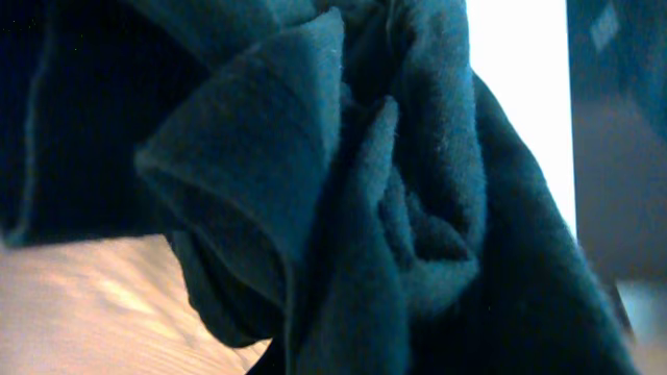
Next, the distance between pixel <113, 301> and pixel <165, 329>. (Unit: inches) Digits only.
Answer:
2
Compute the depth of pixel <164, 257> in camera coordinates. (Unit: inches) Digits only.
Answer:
12
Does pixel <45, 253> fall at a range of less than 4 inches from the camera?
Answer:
No
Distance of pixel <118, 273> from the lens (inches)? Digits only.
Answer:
11
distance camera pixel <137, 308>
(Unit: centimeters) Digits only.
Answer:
28
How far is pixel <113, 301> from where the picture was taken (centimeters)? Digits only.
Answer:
26
